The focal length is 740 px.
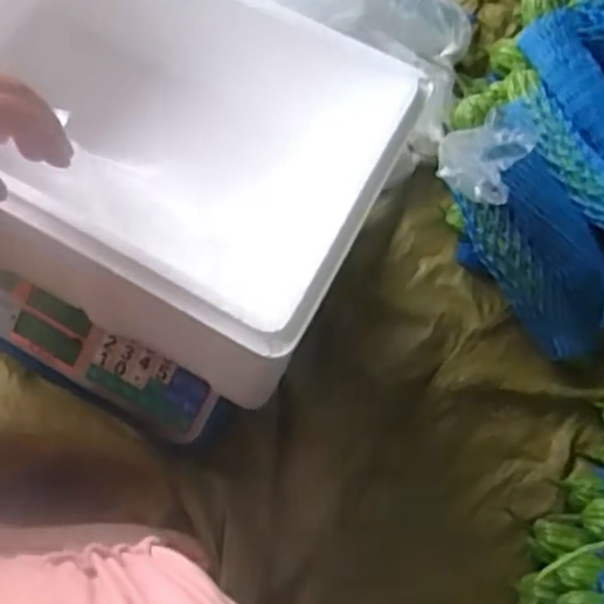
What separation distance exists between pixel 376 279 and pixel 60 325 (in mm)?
320

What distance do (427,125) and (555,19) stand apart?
0.172 metres

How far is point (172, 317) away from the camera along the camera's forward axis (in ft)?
1.838

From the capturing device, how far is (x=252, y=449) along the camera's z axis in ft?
2.178

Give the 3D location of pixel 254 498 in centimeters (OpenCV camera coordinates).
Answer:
(-4.2, 16.4, 65.4)

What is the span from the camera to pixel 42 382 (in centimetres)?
67.5

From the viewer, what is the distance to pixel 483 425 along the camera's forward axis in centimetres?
74.8

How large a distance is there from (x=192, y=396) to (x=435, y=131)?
36.8 centimetres

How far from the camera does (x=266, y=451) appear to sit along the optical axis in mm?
663

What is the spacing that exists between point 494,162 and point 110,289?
36.2 centimetres

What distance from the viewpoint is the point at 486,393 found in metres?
0.754

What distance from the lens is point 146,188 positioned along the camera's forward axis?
0.573m

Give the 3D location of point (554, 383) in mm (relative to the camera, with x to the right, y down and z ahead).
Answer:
(251, 78, 761)

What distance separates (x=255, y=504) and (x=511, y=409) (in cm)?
27.7

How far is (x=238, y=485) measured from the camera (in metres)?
0.658

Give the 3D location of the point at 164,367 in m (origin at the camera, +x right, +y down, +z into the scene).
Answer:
(-0.119, 0.053, 0.644)

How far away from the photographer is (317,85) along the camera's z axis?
592mm
